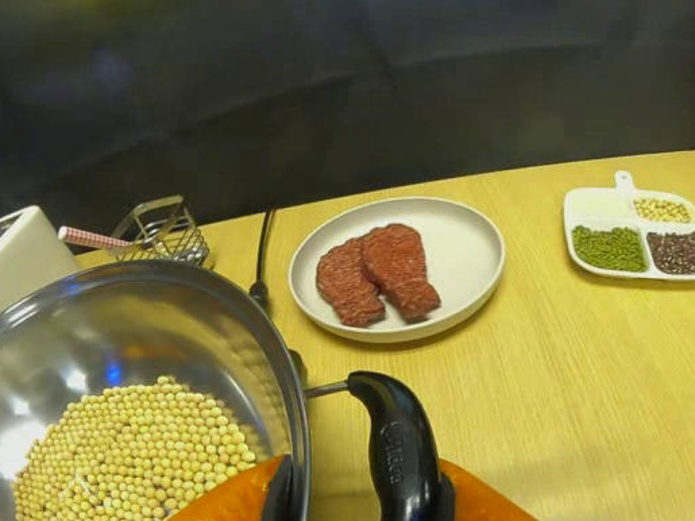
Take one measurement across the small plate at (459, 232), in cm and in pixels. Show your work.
Real span ~ 20.7 cm
Edges: (289, 269), (502, 269)
Span in the image = 502 - 289 = 213 px
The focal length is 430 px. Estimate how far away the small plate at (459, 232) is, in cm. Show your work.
Depth = focal length * real span / span in the image = 430 * 20.7 / 213 = 41.8 cm
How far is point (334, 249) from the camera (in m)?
0.443
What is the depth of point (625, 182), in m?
0.440
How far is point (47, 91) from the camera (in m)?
0.468
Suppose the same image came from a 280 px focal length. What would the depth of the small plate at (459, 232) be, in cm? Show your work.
Depth = focal length * real span / span in the image = 280 * 20.7 / 213 = 27.2 cm
